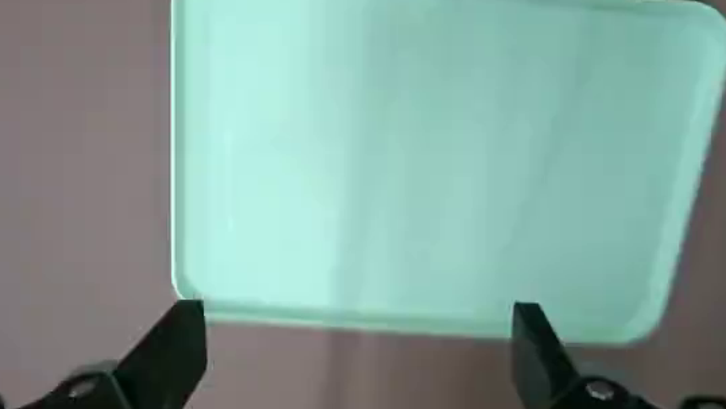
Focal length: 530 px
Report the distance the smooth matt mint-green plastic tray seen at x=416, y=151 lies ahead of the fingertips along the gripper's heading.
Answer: 232 mm.
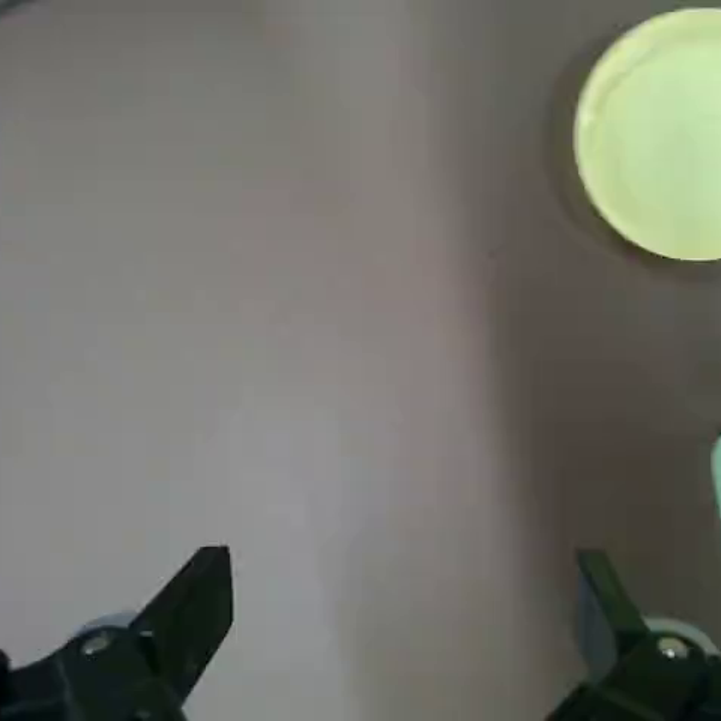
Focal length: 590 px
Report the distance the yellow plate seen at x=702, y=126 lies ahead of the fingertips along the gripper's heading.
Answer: 321 mm.
